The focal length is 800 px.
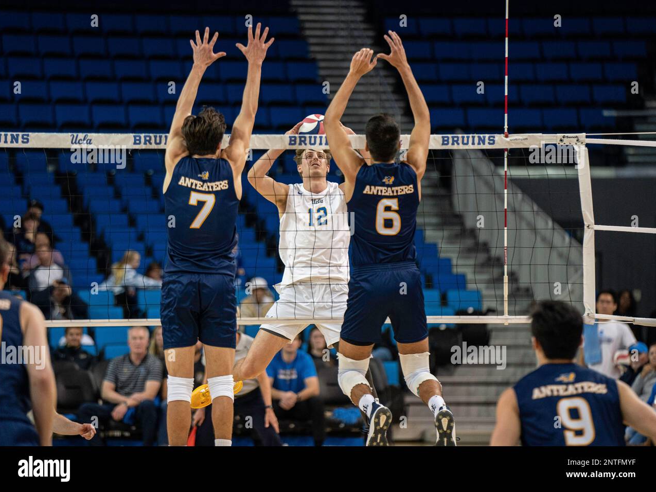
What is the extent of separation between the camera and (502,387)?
11809 millimetres

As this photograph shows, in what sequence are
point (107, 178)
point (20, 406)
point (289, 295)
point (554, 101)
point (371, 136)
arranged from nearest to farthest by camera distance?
point (20, 406)
point (371, 136)
point (289, 295)
point (107, 178)
point (554, 101)

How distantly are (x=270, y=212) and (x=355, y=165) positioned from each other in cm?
774

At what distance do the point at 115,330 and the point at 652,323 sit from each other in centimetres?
734

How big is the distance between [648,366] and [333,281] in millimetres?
4042

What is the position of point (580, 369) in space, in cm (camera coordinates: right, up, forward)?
(130, -63, 410)

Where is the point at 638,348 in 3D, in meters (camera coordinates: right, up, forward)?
(3.80, -1.26, 9.77)

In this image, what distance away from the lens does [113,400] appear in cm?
961

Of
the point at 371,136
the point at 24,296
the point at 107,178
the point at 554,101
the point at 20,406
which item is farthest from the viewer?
the point at 554,101

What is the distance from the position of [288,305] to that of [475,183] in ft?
20.7

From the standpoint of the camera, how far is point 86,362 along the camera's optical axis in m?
10.0

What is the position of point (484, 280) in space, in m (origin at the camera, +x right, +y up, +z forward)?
(2.59, -0.57, 13.17)

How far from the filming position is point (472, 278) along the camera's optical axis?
1313 cm

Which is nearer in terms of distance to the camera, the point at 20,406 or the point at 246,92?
the point at 20,406

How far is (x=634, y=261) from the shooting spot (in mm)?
13688

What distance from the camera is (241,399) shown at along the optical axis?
9.08m

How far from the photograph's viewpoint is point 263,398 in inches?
355

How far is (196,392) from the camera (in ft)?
22.8

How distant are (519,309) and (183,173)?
8.10 m

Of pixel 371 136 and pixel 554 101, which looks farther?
pixel 554 101

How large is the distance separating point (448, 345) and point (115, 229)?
18.7 ft

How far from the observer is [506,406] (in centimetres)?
402

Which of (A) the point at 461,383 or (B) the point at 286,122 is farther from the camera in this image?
(B) the point at 286,122
